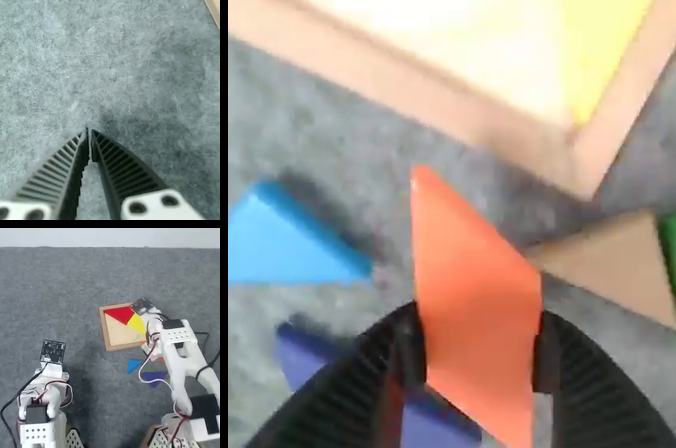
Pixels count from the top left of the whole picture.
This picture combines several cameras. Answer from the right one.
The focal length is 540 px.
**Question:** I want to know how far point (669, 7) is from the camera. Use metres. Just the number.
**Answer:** 0.118

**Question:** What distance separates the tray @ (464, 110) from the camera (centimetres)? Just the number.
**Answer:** 12.8

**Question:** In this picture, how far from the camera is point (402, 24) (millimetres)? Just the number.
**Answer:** 125

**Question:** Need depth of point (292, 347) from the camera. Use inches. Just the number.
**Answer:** 5.8

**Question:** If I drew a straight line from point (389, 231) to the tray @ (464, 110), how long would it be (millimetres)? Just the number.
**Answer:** 38

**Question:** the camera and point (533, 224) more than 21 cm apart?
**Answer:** No.

